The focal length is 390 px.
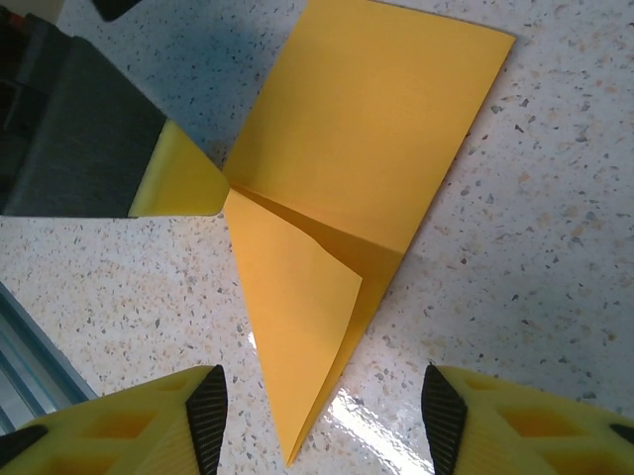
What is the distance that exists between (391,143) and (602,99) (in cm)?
7.6

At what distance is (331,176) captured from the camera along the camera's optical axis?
0.18 meters

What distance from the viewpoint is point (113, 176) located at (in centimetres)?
12.5

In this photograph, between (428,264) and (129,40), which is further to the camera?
(129,40)

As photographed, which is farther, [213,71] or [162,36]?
[162,36]

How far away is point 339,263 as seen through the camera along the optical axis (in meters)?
0.15

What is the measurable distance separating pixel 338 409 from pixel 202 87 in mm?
191

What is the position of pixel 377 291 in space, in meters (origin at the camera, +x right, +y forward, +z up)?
(0.025, 0.161, -0.021)

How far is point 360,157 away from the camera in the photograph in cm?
17.2

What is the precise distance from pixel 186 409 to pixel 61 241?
0.26 meters

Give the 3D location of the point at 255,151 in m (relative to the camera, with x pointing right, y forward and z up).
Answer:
(-0.032, 0.196, 0.045)

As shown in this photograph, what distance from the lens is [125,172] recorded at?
4.96 inches

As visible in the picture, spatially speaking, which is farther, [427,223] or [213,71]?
[213,71]

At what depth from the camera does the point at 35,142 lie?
0.12 meters

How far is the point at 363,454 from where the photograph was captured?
0.518ft

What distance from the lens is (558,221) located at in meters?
0.14

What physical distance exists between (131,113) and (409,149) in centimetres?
10.7
